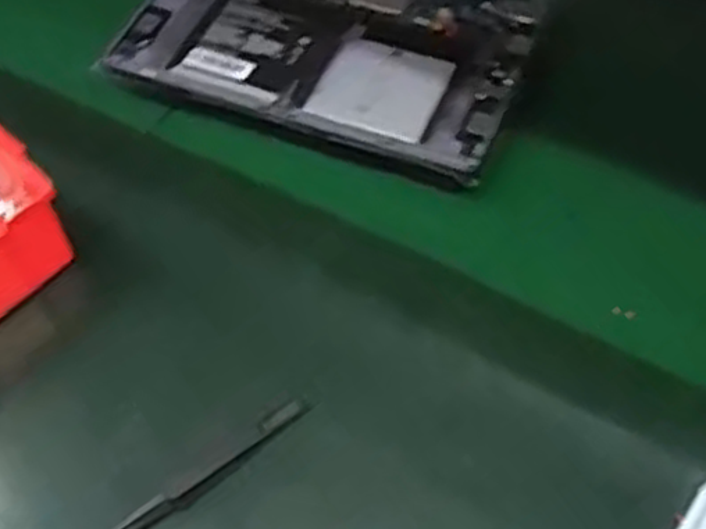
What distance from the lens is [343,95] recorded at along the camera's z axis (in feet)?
2.017

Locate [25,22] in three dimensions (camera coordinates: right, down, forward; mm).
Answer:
(-425, -314, 1275)

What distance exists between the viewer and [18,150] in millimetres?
545

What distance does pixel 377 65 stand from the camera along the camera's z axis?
0.627 metres

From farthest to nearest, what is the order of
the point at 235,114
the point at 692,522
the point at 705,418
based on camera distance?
the point at 235,114
the point at 705,418
the point at 692,522

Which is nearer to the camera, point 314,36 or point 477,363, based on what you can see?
point 477,363

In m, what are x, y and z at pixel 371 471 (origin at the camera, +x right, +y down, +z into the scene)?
(0.009, 0.101, 0.490)

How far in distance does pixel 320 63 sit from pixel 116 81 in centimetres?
13.2

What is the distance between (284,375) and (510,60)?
25.2cm

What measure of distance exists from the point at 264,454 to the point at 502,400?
12.2cm

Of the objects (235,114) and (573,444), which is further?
(235,114)

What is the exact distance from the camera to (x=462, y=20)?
0.642 metres

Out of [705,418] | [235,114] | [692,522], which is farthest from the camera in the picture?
[235,114]

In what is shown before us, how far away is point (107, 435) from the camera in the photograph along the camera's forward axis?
1.670ft

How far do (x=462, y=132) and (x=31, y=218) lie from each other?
0.813 feet

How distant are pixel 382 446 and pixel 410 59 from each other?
25.7cm

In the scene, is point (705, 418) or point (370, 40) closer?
point (705, 418)

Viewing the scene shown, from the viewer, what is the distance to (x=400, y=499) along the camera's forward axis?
1.579ft

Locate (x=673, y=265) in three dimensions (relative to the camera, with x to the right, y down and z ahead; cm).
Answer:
(17.8, 0.1, 55.4)

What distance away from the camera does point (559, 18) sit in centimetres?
62.9

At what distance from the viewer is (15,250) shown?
51.7 centimetres

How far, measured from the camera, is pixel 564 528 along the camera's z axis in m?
0.461

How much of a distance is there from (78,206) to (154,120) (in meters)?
0.075
